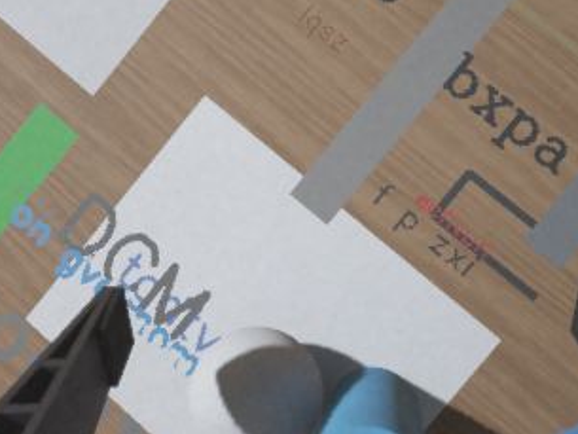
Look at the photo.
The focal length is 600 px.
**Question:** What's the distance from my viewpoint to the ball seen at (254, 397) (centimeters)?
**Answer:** Its depth is about 16.3 centimeters.

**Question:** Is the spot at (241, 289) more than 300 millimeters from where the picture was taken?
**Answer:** no

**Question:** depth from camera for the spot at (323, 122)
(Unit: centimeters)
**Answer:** 19.9 centimeters.

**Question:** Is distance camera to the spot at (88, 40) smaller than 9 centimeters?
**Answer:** no

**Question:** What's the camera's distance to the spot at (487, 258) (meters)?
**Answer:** Approximately 0.190 meters.

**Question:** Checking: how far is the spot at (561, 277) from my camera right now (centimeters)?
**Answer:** About 18.7 centimeters.

